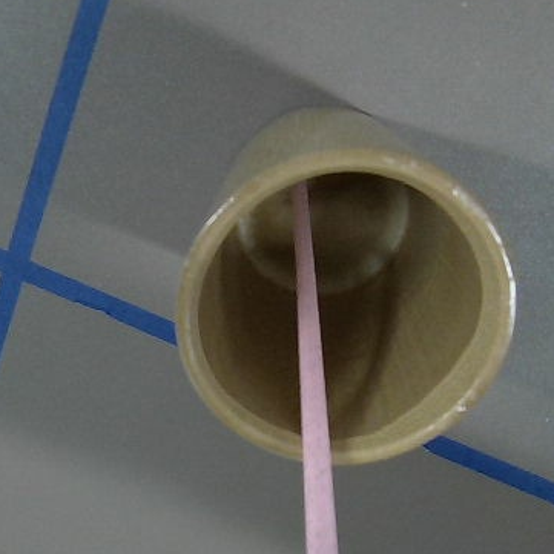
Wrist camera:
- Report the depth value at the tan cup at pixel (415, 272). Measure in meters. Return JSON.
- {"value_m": 0.248}
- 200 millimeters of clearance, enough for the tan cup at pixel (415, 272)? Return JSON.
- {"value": true}
